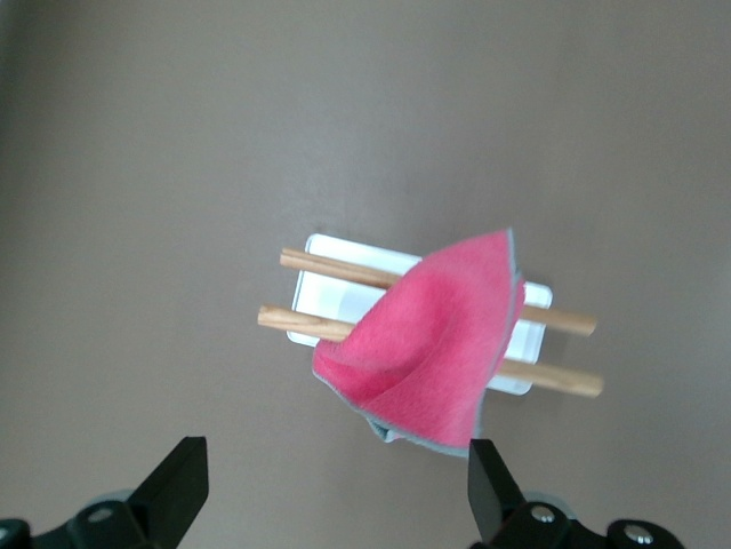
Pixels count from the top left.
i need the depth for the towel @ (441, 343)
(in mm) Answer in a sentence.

The towel @ (441, 343) has a depth from the camera of 274 millimetres.

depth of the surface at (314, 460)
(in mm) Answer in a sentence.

The depth at the surface at (314, 460) is 424 millimetres.

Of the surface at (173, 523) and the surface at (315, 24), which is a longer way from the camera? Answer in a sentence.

In this photo, of the surface at (173, 523) and the surface at (315, 24), the more distant one is the surface at (315, 24).

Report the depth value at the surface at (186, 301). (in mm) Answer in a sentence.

Relative to the camera, the surface at (186, 301) sits at a depth of 426 millimetres.

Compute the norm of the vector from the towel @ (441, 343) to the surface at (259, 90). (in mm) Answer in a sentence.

The distance from the towel @ (441, 343) to the surface at (259, 90) is 307 millimetres.

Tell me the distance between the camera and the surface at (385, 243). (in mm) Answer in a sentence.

In this image, the depth of the surface at (385, 243) is roughly 424 millimetres.

